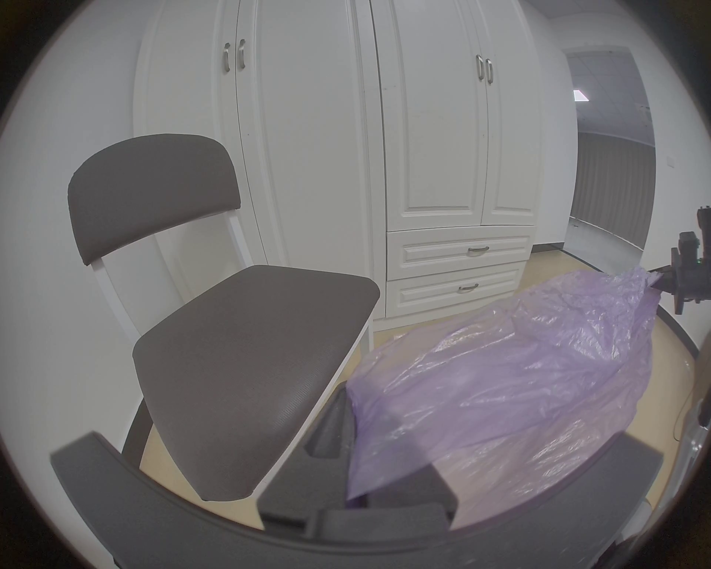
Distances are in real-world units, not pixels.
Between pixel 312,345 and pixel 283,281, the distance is 8.0 inches.
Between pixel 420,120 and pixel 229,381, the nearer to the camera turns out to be pixel 229,381.
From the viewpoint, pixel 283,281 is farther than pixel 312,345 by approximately 6.2 inches.
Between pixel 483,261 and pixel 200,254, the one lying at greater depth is pixel 483,261.
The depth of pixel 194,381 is 6.8 inches.
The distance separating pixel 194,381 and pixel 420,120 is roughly 30.4 inches.
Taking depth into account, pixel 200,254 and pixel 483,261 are 43.1 inches apart.
